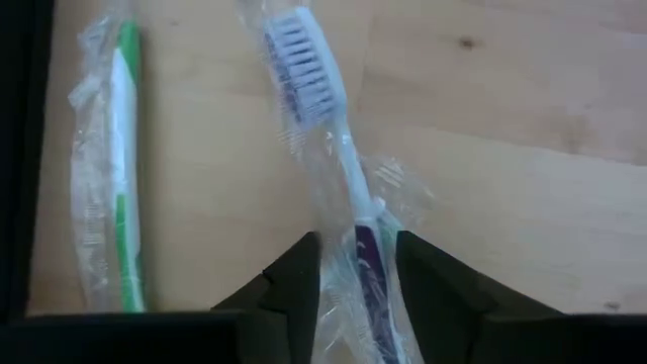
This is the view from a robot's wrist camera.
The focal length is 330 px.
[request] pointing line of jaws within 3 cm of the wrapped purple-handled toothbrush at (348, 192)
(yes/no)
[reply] yes
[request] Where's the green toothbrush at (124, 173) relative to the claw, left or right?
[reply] left
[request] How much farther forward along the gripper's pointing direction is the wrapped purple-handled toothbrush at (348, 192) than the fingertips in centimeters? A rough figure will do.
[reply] around 1 cm
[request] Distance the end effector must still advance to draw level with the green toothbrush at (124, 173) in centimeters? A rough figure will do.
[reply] around 1 cm
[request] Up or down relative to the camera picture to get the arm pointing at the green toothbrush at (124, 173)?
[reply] up
